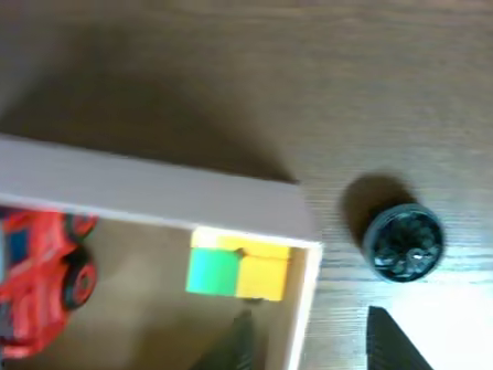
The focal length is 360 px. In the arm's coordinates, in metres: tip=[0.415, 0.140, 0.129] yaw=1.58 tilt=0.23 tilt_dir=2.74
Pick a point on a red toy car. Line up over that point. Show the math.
Red toy car: pixel (35, 277)
Where the gripper would land: (282, 205)
Gap right in the picture ≈ -0.128 m
Gap up in the picture ≈ -0.026 m
Picture right, in the arm's axes = (cos(yaw), sin(yaw)) = (cos(1.58), sin(1.58)) = (-0.009, 1.000)
Picture up, in the arm's axes = (-sin(yaw), cos(yaw)) = (-1.000, -0.009)
Move = gap right * picture right + gap up * picture up = -0.128 * (-0.009, 1.000) + (-0.026) * (-1.000, -0.009) = (0.027, -0.128) m
New position = tip + move = (0.415, 0.140) + (0.027, -0.128) = (0.442, 0.012) m
Distance to move = sqrt(0.027^2 + (-0.128)^2) = 0.131 m
Lined up before moving (within 0.02 m)? 0.131 >= 0.02, so no
